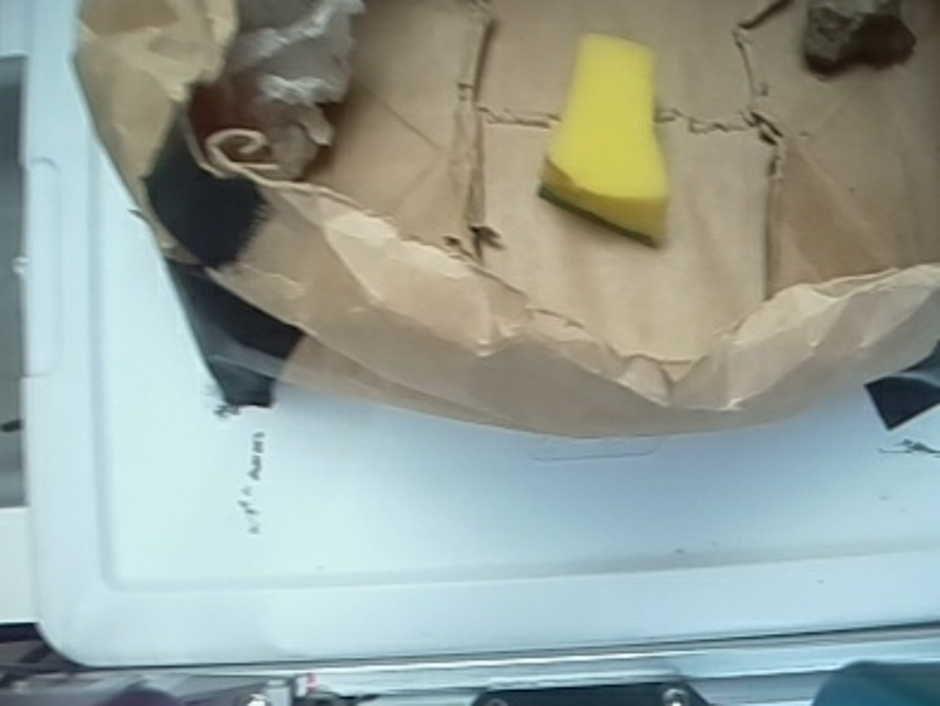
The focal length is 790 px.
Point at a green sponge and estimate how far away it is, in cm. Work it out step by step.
Location: (609, 134)
Endpoints: (601, 221), (631, 42)
Apparent span = √((631 − 601)² + (221 − 42)²) = 181 px
Physical span ≈ 6.1 cm
Distance = focal length × physical span ÷ apparent span = 790 × 6.1 ÷ 181 = 26.6 cm
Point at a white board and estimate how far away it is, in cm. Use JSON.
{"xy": [592, 521], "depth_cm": 27.7}
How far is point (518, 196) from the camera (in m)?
0.281
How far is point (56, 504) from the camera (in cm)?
28.5
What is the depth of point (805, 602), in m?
0.273
